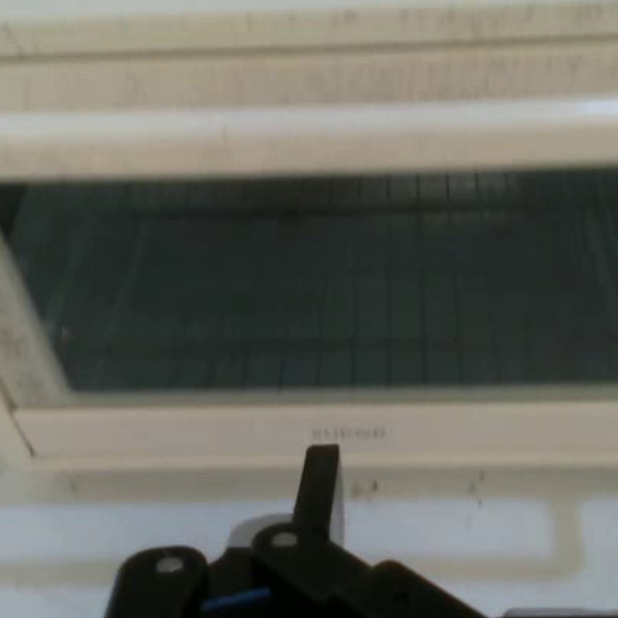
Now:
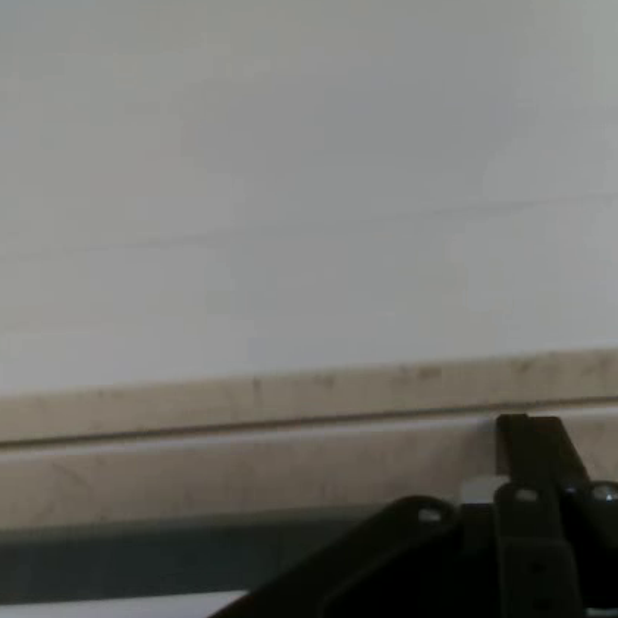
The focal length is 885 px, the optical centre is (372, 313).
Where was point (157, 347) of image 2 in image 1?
[185, 10]
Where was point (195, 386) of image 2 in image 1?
[207, 27]
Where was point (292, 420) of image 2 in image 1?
[262, 56]
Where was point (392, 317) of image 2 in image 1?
[324, 0]
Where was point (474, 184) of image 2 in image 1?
out of view
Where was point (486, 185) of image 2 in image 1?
out of view
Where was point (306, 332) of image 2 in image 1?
[272, 5]
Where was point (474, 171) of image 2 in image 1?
out of view
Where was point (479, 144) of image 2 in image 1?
out of view
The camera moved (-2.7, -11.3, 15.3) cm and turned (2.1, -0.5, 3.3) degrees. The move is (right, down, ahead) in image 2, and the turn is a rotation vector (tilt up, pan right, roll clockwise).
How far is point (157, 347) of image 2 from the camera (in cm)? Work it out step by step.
In image 1: (185, 10)
Lens distortion: small
With the camera's turn undone = (185, 10) rotated by (-2.1, 0.5, -3.3) degrees = (179, 57)
Parallax in y = 57 - 347 = -290 px
Pixels from centre = 57 - 313 = -256 px
Depth = (focal length * move down - pixels from centre * move ahead) / parallax = (885 * (-11.3) - (-256) * 15.3) / (-290) = (-10000.5 - (-3916.8)) / (-290) = -6083.7 / (-290) = 21.0 cm
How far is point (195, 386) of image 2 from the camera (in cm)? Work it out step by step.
In image 1: (207, 27)
Lens distortion: small
With the camera's turn undone = (207, 27) rotated by (-2.1, 0.5, -3.3) degrees = (202, 72)
Parallax in y = 72 - 386 = -314 px
Pixels from centre = 72 - 313 = -241 px
Depth = (focal length * move down - pixels from centre * move ahead) / parallax = (885 * (-11.3) - (-241) * 15.3) / (-314) = (-10000.5 - (-3687.3)) / (-314) = -6313.2 / (-314) = 20.1 cm
